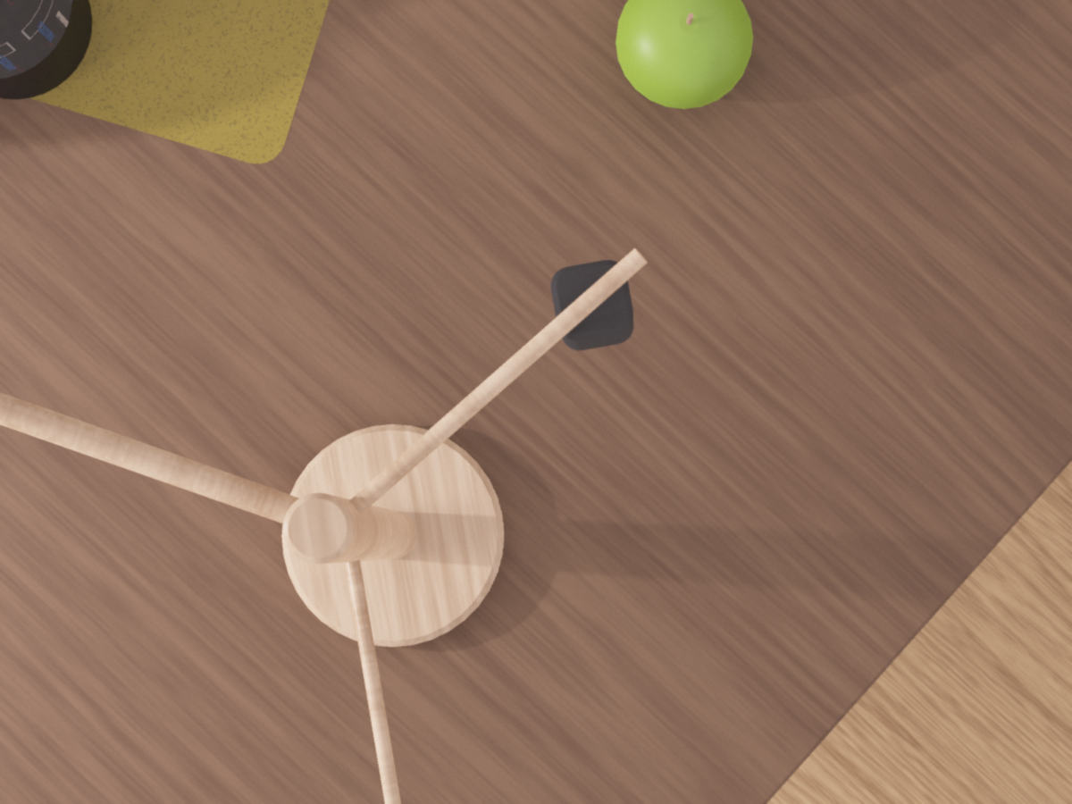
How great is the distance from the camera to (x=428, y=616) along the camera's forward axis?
2.879 feet

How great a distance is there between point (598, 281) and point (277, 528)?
0.342m

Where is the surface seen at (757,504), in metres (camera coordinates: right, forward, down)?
(0.107, 0.895, 0.050)

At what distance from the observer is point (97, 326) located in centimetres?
90.3

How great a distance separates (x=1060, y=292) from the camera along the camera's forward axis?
902mm

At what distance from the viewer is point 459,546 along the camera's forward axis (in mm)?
880

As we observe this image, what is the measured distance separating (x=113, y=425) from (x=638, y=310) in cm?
26.2

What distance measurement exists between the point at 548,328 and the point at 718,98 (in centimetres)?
31.4

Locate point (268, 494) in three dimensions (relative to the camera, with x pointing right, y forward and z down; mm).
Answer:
(-98, 677, 34)

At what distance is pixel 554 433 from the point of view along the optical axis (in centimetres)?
89.8

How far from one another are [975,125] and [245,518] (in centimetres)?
40.6

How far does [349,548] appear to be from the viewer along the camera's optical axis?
0.597 metres

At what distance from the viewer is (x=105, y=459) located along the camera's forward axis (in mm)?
668

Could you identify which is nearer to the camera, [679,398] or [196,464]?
[196,464]

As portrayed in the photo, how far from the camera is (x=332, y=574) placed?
87.9 centimetres

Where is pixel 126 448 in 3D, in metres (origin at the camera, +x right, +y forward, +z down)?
(-0.148, 0.667, 0.017)

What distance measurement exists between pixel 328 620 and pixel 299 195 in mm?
208

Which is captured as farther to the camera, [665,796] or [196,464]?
[665,796]

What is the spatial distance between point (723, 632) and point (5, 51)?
1.411 ft

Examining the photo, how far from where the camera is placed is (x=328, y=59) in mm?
913

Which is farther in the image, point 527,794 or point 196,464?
point 527,794
